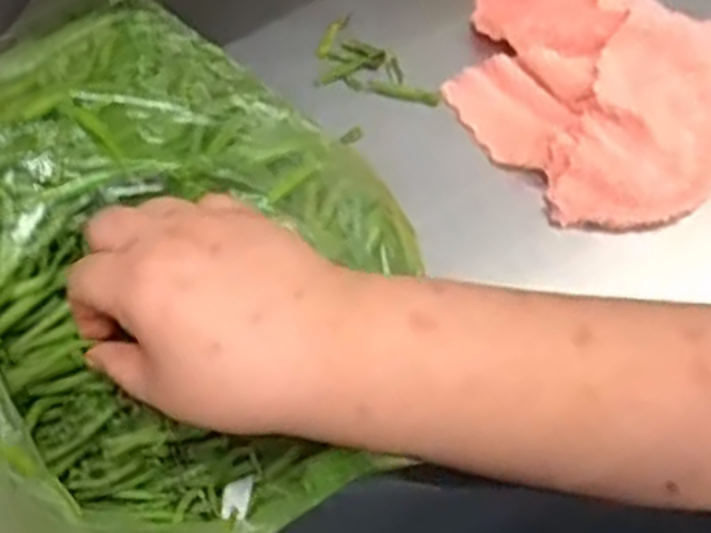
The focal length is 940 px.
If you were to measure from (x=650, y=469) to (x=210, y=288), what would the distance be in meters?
0.15

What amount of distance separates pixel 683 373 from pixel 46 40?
31.5cm

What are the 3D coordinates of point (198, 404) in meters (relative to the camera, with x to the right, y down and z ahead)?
(-0.058, 0.050, 0.334)

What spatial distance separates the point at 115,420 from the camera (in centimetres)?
41.0

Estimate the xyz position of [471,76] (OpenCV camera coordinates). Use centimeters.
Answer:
(6.2, -11.2, 59.2)

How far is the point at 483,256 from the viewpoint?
563 mm

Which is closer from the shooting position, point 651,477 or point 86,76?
point 651,477

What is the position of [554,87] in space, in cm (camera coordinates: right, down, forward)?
(10.7, -10.2, 58.6)

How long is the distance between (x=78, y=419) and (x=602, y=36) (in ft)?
1.22

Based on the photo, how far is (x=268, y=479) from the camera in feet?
1.41

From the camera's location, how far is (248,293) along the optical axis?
1.091 ft

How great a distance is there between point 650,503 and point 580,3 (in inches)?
14.29

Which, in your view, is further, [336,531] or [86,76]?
[86,76]

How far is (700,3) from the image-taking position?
0.68 m

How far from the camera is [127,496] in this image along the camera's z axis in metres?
0.40

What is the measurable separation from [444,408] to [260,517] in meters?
0.14

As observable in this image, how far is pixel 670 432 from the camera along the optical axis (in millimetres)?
325

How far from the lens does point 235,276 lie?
0.34 metres

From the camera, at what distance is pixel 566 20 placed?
0.59 m

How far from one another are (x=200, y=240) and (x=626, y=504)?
0.17 meters
